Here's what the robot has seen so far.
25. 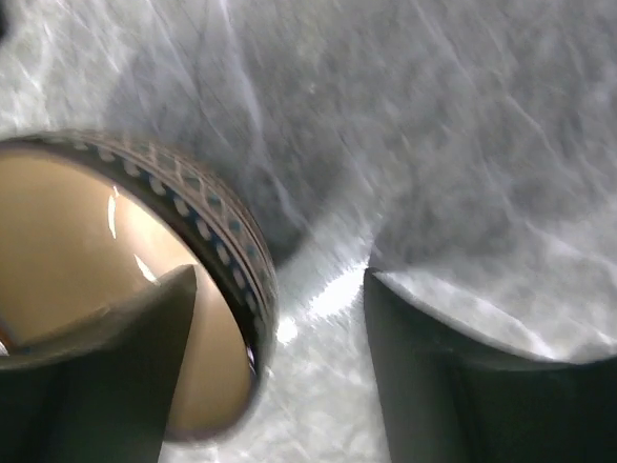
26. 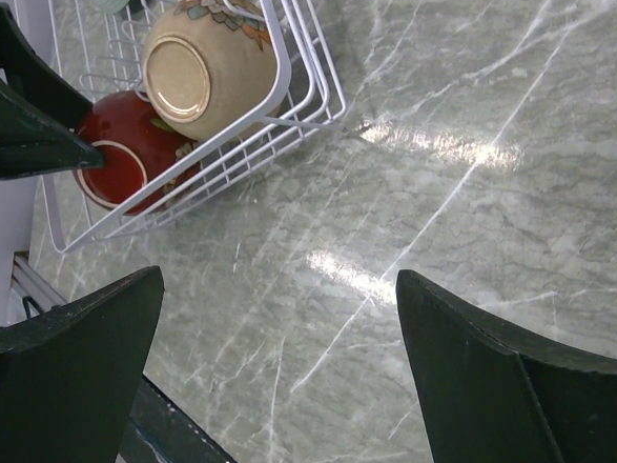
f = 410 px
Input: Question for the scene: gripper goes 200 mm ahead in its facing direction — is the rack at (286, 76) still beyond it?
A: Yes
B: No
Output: B
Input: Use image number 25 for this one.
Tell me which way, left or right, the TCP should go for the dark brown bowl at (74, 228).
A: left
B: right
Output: A
